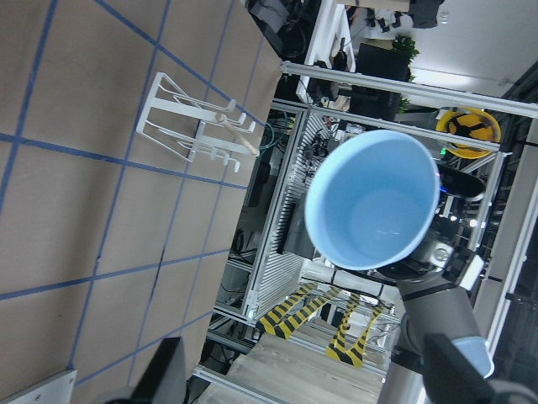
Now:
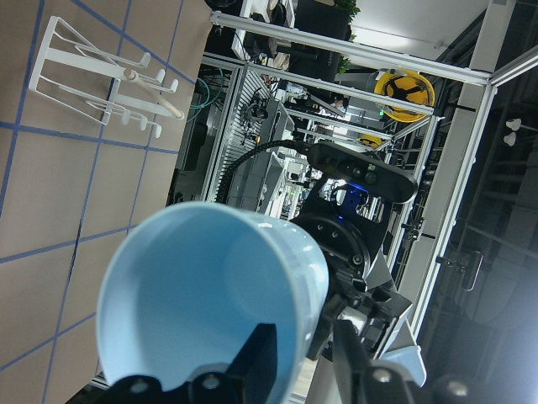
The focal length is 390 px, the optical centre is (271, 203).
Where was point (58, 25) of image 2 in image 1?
[162, 79]
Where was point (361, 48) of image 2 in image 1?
[422, 88]
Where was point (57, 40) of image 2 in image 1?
[161, 91]
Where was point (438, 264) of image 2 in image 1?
[508, 301]
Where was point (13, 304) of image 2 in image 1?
[107, 317]
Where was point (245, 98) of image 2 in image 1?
[308, 138]
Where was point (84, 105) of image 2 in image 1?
[175, 144]
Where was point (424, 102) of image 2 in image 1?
[488, 138]
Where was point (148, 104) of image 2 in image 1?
[228, 144]
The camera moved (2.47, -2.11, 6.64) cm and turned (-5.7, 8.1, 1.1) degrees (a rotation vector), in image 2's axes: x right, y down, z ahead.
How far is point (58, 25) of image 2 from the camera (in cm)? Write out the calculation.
Match in image 1: (162, 79)
Lens distortion: small
Corrected for the turn = (162, 79) rotated by (5.7, -8.1, -1.1) degrees = (91, 30)
Shift in x = 91 - 58 = 33 px
Pixels from centre = 91 - 271 = -180 px
Depth = (focal length × move right - pixels from centre × move ahead) / shift = (390 × 2.47 - (-180) × 6.64) / 33 = (963.3 - (-1195.2)) / 33 = 2158.5 / 33 = 65.4 cm
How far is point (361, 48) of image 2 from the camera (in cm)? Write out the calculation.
Match in image 1: (422, 88)
Lens distortion: small
Corrected for the turn = (422, 88) rotated by (5.7, -8.1, -1.1) degrees = (363, 48)
Shift in x = 363 - 361 = 2 px, too small to triangulate
Depth by eye ≈ 123.8 cm
